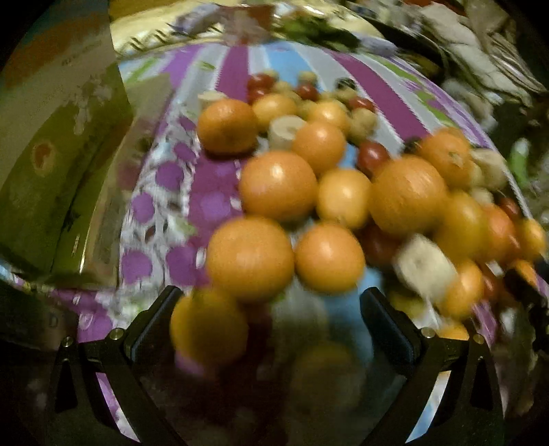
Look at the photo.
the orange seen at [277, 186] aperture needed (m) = 0.038
